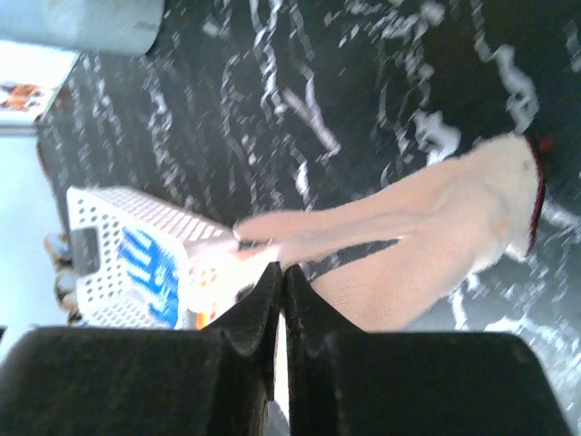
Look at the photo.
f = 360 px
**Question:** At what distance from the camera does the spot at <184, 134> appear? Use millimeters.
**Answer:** 440

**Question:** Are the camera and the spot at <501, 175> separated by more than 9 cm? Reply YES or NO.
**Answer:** YES

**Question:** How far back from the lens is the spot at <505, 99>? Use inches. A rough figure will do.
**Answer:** 9

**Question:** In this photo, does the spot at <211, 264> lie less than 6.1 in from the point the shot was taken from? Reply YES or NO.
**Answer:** NO

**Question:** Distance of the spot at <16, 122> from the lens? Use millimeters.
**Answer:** 827

